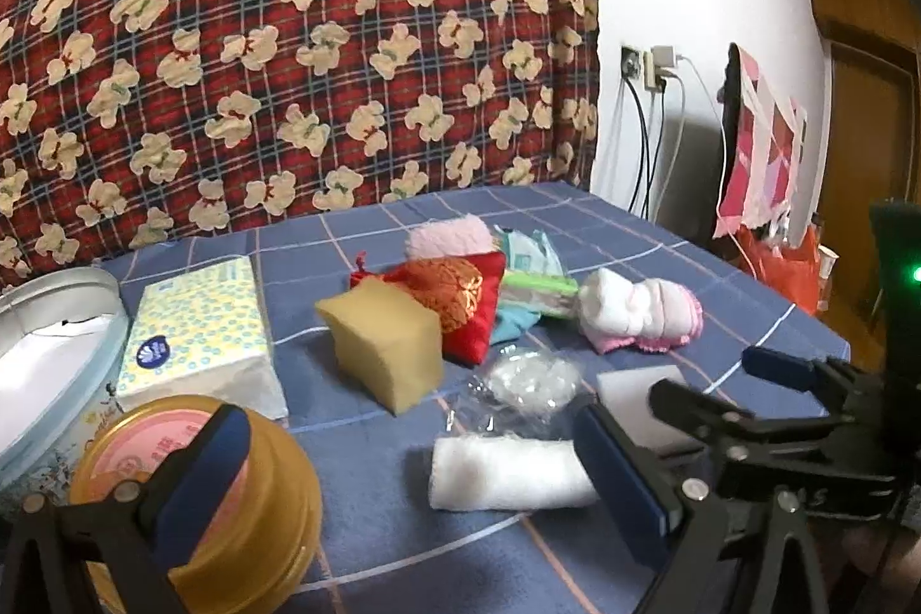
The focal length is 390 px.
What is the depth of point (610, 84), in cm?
62.5
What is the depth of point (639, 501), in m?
0.066
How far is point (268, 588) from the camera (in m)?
0.093
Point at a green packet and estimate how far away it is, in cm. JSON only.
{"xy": [540, 293], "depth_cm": 27.0}
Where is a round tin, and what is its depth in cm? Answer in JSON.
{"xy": [257, 548], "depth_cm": 9.9}
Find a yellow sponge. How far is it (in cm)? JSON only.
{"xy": [388, 342], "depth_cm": 18.9}
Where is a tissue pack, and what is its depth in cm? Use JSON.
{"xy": [197, 339], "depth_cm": 18.7}
